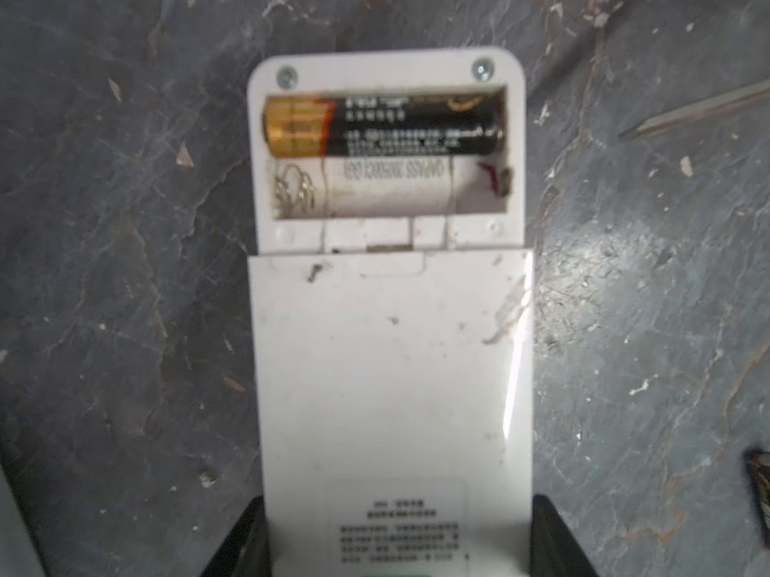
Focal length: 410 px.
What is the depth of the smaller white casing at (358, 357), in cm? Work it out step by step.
True size ≈ 5.3 cm
Endpoints: (256, 359), (531, 356)
Apparent size = √((531 - 256)² + (359 - 356)²) = 275 px
Depth = focal length · true size / apparent size = 410 · 5.3 / 275 = 7.9 cm
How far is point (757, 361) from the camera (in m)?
0.15
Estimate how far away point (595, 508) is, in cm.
15.3
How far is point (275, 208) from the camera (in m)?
0.08
